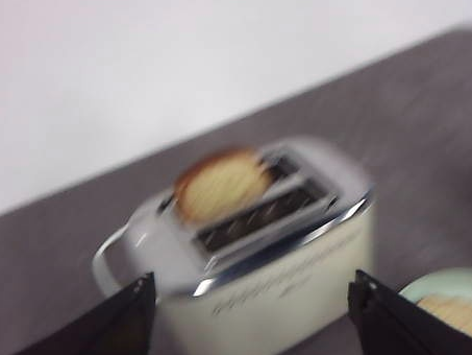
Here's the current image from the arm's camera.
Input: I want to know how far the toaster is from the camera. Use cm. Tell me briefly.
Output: 43.9 cm or so.
